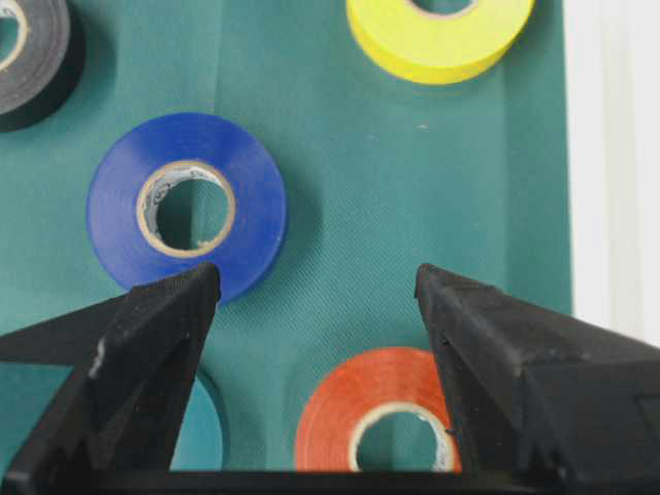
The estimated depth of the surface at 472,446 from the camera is twelve centimetres.
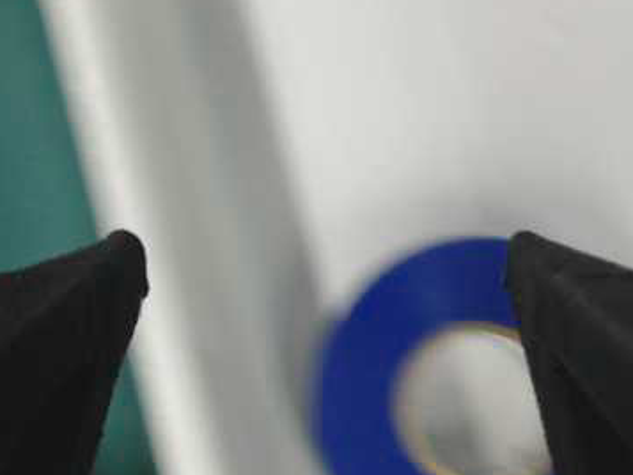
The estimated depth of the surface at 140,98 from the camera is twenty-five centimetres.
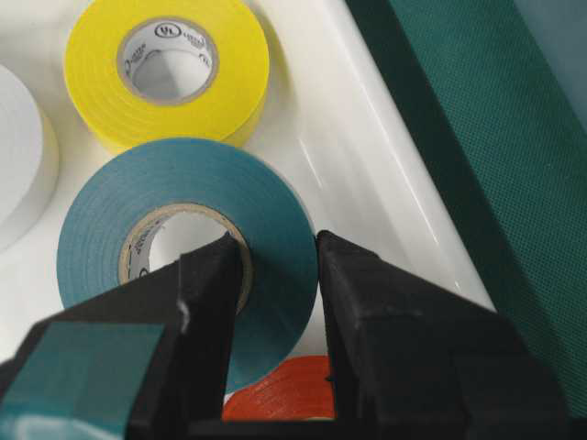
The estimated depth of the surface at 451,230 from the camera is nineteen centimetres.
